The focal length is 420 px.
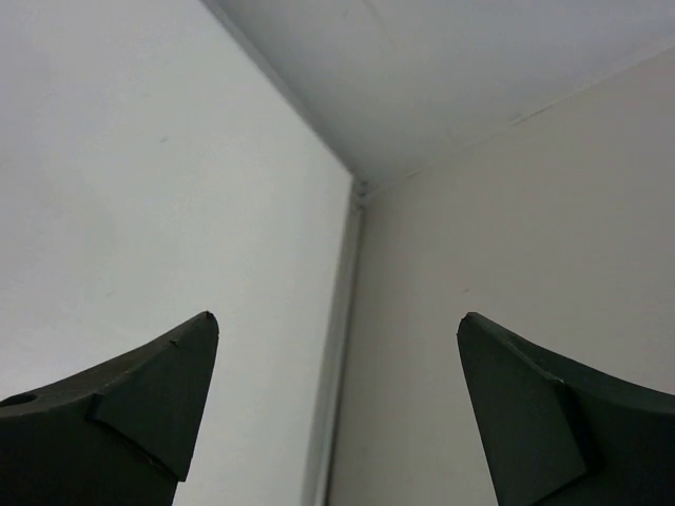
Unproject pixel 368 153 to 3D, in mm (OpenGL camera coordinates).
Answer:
(41, 183, -725)

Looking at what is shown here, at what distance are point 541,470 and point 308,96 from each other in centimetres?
64.6

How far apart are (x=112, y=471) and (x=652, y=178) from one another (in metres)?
0.57

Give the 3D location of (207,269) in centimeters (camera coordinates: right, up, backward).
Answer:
(-12.8, -1.0, -38.4)

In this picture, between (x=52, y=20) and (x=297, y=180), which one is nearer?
(x=52, y=20)

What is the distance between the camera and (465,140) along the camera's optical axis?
0.68m

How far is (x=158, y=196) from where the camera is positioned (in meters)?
0.36

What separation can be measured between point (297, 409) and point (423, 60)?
0.49 m

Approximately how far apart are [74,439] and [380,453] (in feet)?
1.57

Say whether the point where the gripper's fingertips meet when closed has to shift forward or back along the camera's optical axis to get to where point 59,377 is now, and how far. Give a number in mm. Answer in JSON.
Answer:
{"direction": "forward", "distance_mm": 115}

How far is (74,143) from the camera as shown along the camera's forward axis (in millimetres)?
312

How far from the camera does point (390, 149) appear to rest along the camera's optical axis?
714 millimetres

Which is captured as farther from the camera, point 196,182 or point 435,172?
point 435,172

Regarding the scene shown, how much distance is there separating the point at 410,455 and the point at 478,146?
479 millimetres

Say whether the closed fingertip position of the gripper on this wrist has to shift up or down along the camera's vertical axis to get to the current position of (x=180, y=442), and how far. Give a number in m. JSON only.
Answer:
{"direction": "down", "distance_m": 0.029}

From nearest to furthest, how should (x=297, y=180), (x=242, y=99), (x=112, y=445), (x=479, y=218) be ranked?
(x=112, y=445)
(x=242, y=99)
(x=297, y=180)
(x=479, y=218)

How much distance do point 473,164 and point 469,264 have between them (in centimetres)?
18.9

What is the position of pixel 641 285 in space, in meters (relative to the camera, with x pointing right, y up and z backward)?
(0.303, -0.028, -0.419)

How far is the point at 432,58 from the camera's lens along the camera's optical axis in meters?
0.58

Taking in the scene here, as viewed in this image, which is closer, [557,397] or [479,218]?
[557,397]

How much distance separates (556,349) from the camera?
43.7 cm

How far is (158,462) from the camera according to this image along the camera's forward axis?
99 mm

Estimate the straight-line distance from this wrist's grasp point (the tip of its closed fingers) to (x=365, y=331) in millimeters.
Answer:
470

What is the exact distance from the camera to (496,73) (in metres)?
0.59

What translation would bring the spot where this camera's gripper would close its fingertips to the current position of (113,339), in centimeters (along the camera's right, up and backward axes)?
(-16.5, -3.8, -14.9)

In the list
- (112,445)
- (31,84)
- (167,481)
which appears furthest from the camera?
(31,84)

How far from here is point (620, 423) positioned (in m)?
0.06
